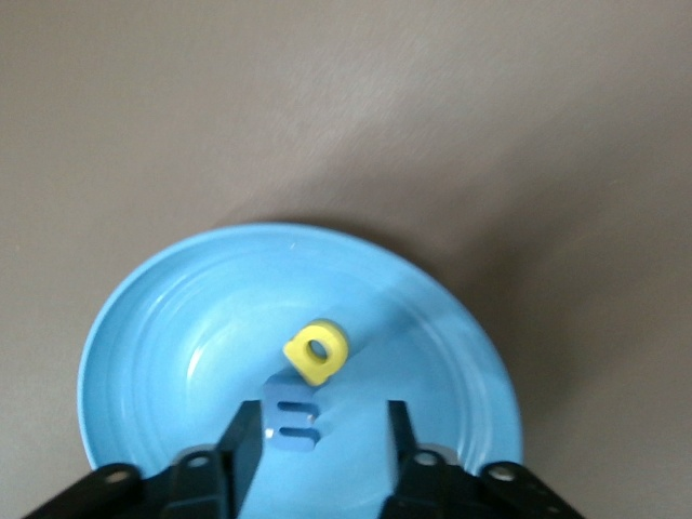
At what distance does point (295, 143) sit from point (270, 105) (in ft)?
0.060

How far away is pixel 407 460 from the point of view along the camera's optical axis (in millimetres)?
116

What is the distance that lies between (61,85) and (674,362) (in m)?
0.293

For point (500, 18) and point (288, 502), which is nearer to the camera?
point (500, 18)

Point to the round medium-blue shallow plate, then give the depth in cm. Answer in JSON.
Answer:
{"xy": [162, 314], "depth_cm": 19.1}

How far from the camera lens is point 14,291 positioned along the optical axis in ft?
0.693

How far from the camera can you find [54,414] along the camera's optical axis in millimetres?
227

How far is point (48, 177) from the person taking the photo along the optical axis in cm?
19.4

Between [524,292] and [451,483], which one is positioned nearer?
[451,483]

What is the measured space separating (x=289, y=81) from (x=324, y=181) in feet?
0.139

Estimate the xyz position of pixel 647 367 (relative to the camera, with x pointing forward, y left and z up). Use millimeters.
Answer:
(180, -129, -45)

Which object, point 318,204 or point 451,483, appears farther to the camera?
point 318,204

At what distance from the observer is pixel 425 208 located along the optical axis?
6.91 inches

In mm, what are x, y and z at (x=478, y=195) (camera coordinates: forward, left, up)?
(172, -53, 28)

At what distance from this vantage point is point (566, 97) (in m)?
0.159

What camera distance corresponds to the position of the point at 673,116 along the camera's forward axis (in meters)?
0.156

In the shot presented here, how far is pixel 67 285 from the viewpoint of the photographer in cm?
20.7

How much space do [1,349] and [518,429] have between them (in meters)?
0.259
